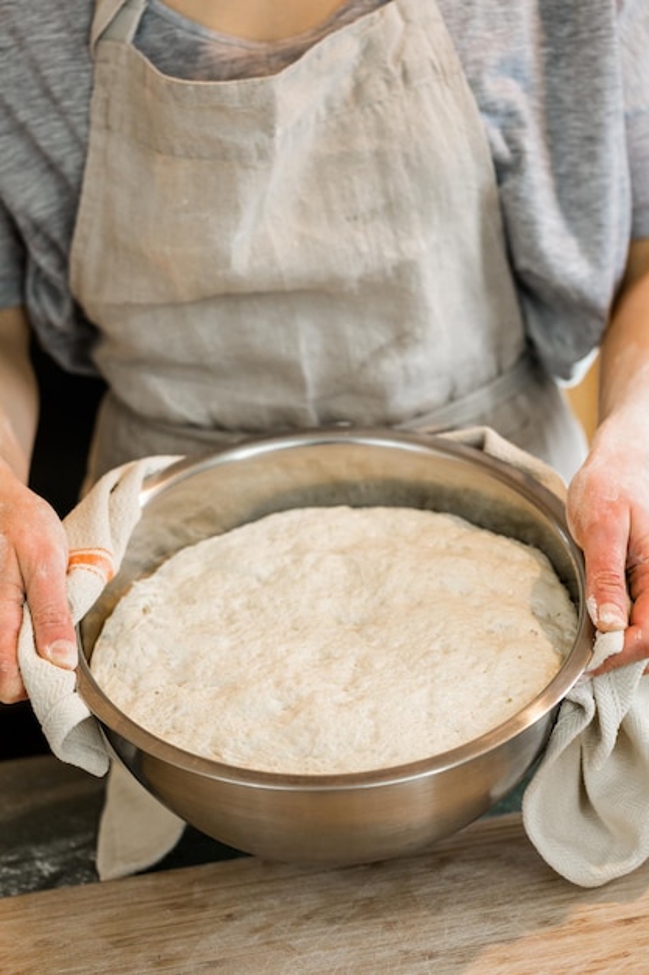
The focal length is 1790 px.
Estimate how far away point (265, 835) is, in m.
0.942
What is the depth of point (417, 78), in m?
1.151
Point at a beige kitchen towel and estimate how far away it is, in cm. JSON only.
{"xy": [84, 587], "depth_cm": 103.4}
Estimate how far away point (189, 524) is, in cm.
117.7
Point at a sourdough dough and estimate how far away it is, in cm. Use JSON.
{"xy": [335, 637], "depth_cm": 104.9}
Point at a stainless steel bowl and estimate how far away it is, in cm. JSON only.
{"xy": [383, 790], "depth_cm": 90.2}
